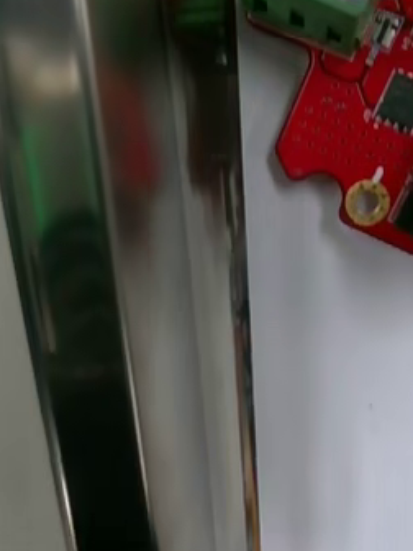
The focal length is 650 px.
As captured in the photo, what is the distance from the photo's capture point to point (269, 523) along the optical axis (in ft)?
0.361

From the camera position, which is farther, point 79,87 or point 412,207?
point 412,207

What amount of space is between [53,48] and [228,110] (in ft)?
0.119

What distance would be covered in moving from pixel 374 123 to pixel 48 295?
4.8cm

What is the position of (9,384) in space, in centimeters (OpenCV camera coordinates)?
(-3.4, 1.9, 11.0)

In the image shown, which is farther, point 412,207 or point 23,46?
point 412,207

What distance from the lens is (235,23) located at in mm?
91

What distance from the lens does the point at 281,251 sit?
0.098 meters

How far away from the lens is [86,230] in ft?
0.220

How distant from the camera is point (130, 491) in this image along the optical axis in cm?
7.4

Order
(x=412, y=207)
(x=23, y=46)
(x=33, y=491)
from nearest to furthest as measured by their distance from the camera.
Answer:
1. (x=23, y=46)
2. (x=412, y=207)
3. (x=33, y=491)

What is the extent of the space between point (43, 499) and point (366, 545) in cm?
5.9

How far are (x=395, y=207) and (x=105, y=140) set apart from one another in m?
0.042

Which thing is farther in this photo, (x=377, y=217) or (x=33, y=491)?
(x=33, y=491)

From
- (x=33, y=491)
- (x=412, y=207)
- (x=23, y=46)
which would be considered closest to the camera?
(x=23, y=46)

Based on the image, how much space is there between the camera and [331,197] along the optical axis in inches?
3.75

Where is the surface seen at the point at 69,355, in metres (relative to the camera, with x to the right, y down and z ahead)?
(-0.015, 0.009, 0.071)

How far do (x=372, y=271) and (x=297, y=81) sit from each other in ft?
0.096

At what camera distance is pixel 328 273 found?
0.322 feet

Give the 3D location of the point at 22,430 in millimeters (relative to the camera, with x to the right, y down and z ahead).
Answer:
(-33, 27, 112)

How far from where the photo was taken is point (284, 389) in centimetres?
10.3

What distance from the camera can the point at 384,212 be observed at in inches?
3.49

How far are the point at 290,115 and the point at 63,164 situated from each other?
37 mm
